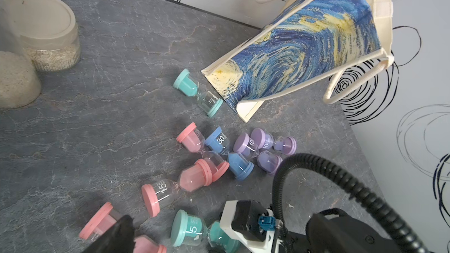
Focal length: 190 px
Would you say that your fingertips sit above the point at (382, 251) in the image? yes
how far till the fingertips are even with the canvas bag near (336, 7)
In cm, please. 24
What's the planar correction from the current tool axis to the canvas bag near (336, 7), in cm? 16 to the right, 9 up
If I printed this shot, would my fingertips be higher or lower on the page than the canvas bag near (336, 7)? lower
